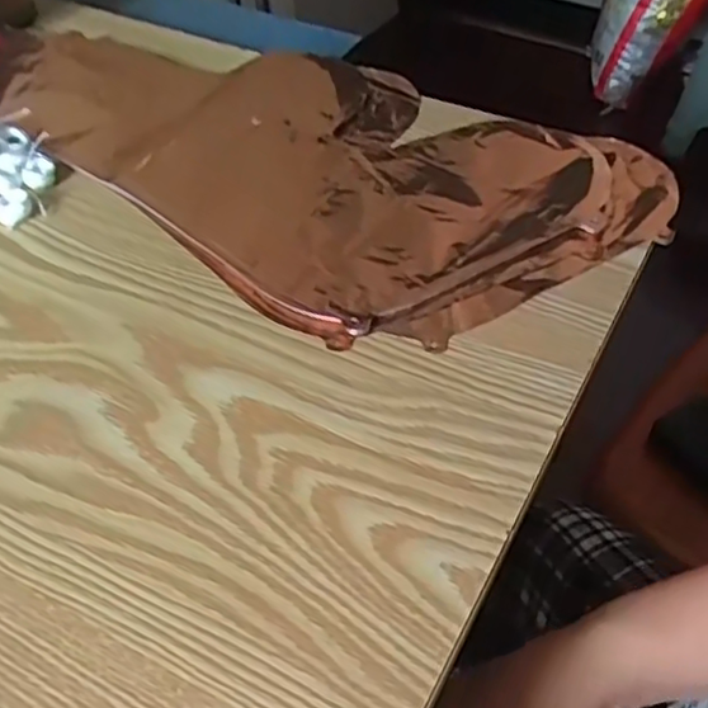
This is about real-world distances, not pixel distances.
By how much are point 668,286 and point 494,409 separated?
183.8 cm

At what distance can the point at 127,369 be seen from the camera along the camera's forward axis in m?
0.393

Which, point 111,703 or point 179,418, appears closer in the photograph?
point 111,703

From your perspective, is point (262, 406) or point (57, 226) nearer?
point (262, 406)

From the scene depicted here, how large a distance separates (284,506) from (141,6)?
0.525 metres

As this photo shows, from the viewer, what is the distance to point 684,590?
0.359 meters

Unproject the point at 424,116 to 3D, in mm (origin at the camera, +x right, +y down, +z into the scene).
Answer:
(49, -163, 540)

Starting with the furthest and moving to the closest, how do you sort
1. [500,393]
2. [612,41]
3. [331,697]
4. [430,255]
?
[612,41] > [430,255] > [500,393] > [331,697]

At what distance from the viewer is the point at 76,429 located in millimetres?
368

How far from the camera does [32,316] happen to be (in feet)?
1.387

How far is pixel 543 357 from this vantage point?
0.380 metres

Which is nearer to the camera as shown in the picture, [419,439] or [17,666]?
[17,666]

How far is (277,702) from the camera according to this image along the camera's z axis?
0.277m

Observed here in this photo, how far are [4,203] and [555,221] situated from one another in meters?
0.325

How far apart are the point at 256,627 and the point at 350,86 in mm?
394

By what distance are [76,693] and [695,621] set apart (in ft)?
0.885

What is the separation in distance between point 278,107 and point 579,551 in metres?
0.382

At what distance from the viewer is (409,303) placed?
16.16 inches

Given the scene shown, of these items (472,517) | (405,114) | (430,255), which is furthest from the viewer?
(405,114)

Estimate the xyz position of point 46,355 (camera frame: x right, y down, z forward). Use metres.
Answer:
(-0.154, 0.001, 0.401)

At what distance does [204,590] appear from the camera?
309mm

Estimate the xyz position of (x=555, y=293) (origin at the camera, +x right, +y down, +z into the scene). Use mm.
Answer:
(106, -32, 411)

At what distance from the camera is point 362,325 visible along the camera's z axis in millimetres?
399
